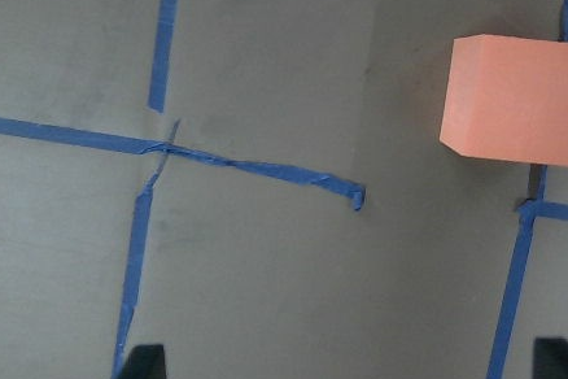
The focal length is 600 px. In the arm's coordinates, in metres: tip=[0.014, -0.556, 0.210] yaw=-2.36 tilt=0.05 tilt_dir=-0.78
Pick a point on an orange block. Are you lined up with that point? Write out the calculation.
Orange block: at (515, 100)
Spot straight below the gripper: (323, 212)
Error right in the image ≈ 0.097 m
Error up in the image ≈ 0.066 m
Image right, in the arm's axes = (cos(yaw), sin(yaw)) = (cos(-2.36), sin(-2.36)) = (-0.710, -0.704)
Image up, in the arm's axes = (-sin(yaw), cos(yaw)) = (0.704, -0.710)
Move = error right * image right + error up * image up = 0.097 * (-0.710, -0.704) + 0.066 * (0.704, -0.710) = (-0.022, -0.115) m
New position = tip + move = (0.014, -0.556) + (-0.022, -0.115) = (-0.008, -0.671) m
Distance to move = sqrt((-0.022)^2 + (-0.115)^2) = 0.117 m
Lined up (within 0.02 m)? 0.117 >= 0.02, so no
